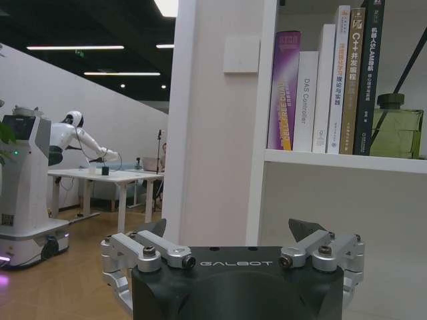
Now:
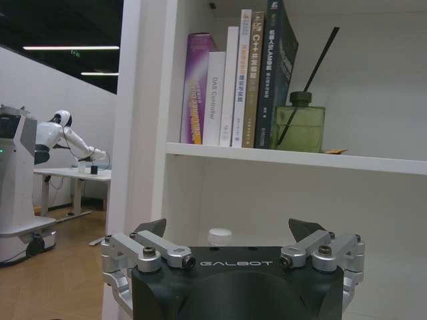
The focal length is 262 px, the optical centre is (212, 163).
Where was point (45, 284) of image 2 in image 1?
[63, 288]
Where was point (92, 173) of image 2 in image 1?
[103, 174]
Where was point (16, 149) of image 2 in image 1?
[31, 151]
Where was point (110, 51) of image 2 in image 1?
[116, 51]
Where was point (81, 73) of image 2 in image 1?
[84, 73]
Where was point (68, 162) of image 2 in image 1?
[78, 163]
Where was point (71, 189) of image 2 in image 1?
[79, 190]
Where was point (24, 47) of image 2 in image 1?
[28, 47]
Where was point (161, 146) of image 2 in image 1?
[258, 153]
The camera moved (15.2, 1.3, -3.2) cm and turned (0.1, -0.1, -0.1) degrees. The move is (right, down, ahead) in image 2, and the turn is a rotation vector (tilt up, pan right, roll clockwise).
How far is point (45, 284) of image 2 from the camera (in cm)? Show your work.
Match in image 1: (63, 288)
Lens distortion: small
With the camera's turn undone = (63, 288) rotated by (-0.1, 0.1, 0.1) degrees = (63, 288)
Shift in x = 63 - 45 = 18 px
Pixels from centre = 63 - 212 = -149 px
Depth = (focal length * move right - pixels from centre * move ahead) / shift = (262 * 15.2 - (-149) * (-3.2)) / 18 = (3982.4 - 476.8) / 18 = 3505.6 / 18 = 194.8 cm
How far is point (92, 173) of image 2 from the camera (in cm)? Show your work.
Match in image 1: (103, 174)
Lens distortion: small
With the camera's turn undone = (103, 174) rotated by (-0.1, 0.1, 0.1) degrees = (104, 174)
Shift in x = 104 - 92 = 12 px
Pixels from centre = 104 - 212 = -108 px
Depth = (focal length * move right - pixels from centre * move ahead) / shift = (262 * 15.2 - (-108) * (-3.2)) / 12 = (3982.4 - 345.6) / 12 = 3636.8 / 12 = 303.1 cm
